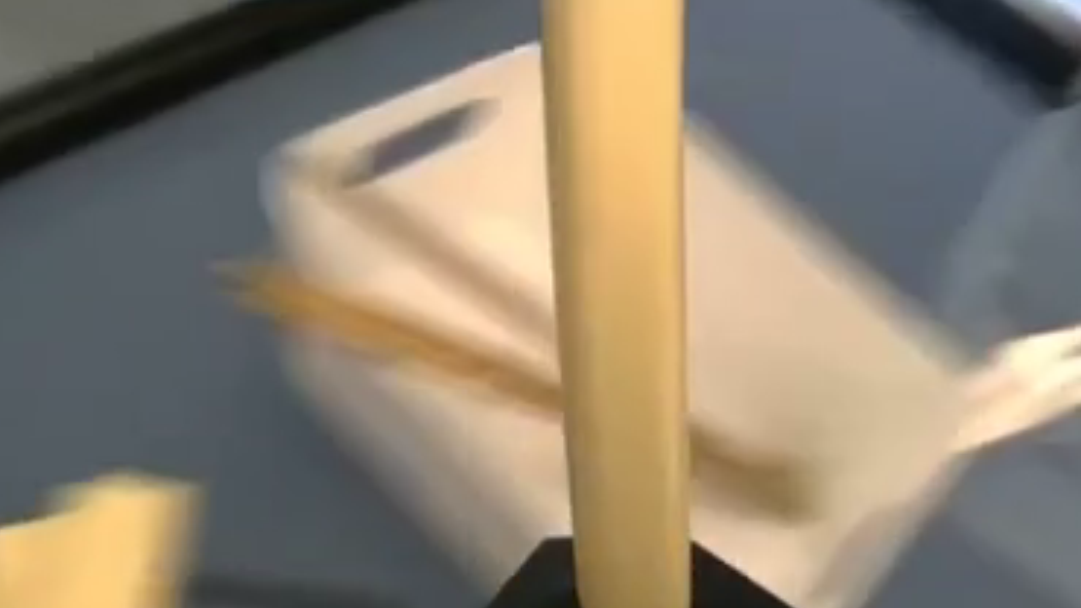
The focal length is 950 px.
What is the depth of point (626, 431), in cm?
7.9
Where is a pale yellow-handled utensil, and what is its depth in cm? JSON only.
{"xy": [617, 314], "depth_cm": 7.8}
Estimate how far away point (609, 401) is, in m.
0.079
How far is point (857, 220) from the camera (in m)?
0.464
